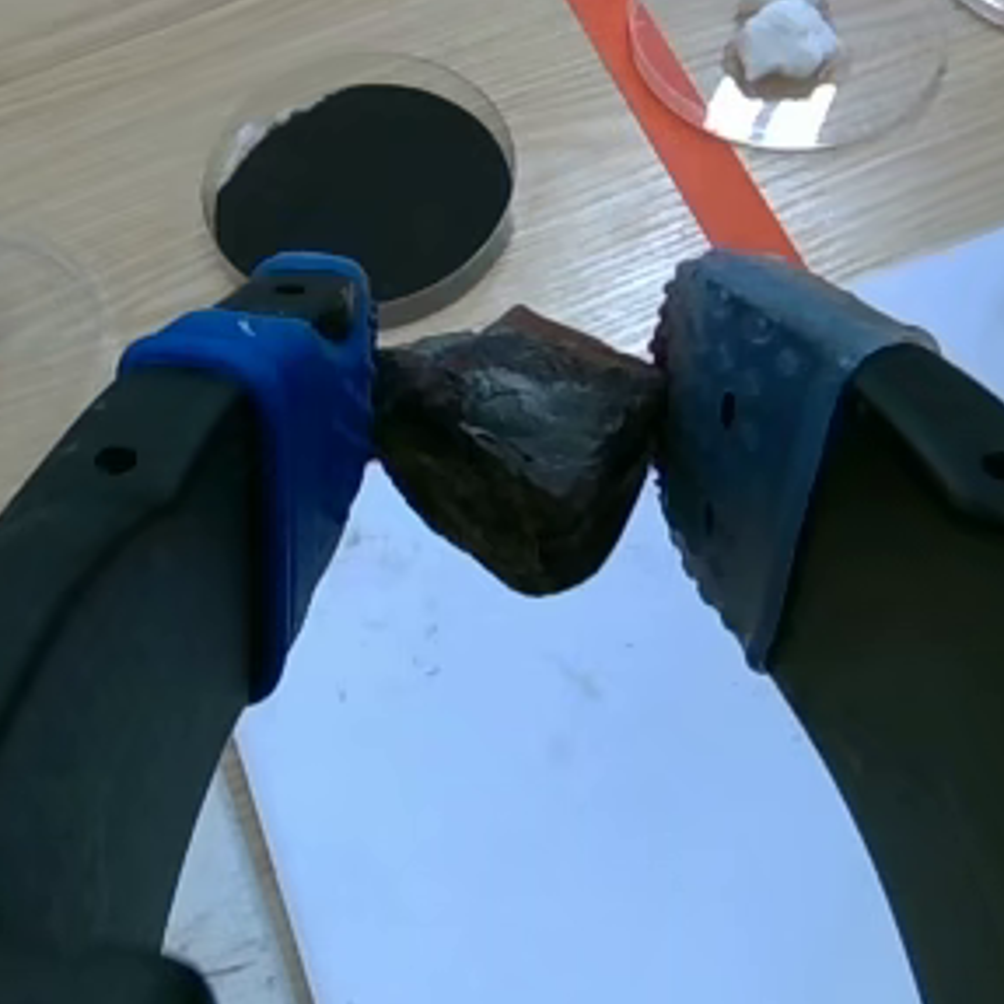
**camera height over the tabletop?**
Approx. 313 mm.

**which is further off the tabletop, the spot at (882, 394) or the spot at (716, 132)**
The spot at (882, 394).

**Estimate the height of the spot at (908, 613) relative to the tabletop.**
Approx. 210 mm.

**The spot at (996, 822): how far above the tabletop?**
Approx. 212 mm.

